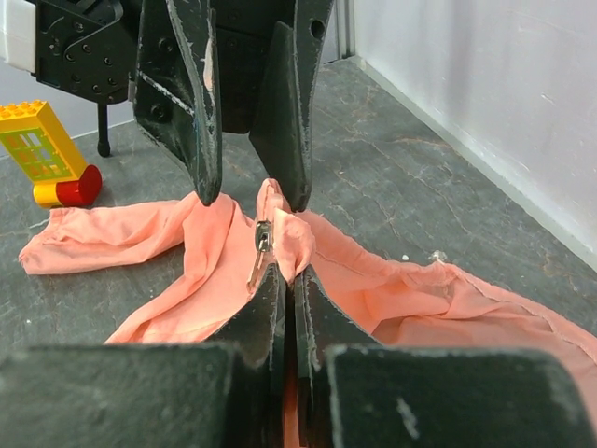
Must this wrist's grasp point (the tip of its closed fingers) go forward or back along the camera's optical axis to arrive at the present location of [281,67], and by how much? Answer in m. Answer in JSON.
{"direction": "forward", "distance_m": 0.025}

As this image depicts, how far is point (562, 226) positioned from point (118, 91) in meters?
0.445

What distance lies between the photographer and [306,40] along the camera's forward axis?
0.566 feet

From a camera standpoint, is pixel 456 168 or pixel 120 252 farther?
pixel 456 168

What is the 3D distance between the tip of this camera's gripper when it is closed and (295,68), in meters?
0.084

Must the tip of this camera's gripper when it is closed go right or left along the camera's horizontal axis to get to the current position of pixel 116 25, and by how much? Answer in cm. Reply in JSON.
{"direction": "left", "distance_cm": 11.1}

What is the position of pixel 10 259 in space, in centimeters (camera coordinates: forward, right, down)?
(48.5, -35.0, 4.4)

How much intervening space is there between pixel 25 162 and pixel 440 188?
1.677ft

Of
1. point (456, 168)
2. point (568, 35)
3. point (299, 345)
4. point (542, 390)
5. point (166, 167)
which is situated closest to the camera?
point (542, 390)

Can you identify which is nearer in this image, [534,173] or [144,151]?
[534,173]

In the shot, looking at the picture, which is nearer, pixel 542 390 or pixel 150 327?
pixel 542 390

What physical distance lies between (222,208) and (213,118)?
0.942 feet

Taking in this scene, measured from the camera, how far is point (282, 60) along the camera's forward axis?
173mm

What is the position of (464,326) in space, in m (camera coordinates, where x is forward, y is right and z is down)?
(0.336, 0.138, 0.085)

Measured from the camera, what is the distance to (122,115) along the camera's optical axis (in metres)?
0.707

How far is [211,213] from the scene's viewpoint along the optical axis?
41.7 centimetres

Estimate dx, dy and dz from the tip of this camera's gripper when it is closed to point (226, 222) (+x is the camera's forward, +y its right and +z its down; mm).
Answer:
(280, -74, -19)

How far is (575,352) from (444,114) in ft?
1.220

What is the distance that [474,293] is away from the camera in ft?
1.125

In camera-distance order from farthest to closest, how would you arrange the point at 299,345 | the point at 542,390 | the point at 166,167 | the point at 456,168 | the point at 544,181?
the point at 166,167 → the point at 456,168 → the point at 544,181 → the point at 299,345 → the point at 542,390

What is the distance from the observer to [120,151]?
627mm

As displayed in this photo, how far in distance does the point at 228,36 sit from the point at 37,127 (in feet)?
1.247

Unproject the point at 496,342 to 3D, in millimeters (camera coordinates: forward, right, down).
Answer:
(326, 161, 96)

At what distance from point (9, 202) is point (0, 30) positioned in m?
0.402

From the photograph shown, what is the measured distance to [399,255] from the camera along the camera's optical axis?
421 millimetres

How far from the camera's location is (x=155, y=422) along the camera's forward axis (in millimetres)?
30

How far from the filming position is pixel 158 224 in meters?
0.455
